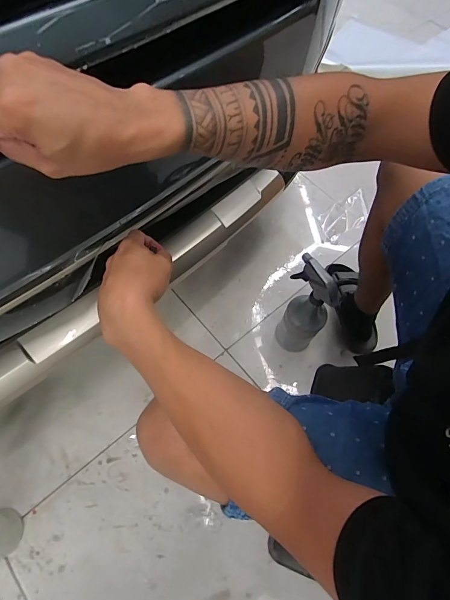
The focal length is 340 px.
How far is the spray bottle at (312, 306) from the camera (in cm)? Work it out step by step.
Edge pixels: (325, 268), (282, 347)
Actual size ≈ 20.3 cm
Size in the image = √((325 − 282)² + (347 − 268)²) = 90 px
Distance = focal length × actual size ÷ size in the image = 340 × 20.3 ÷ 90 = 76.7 cm
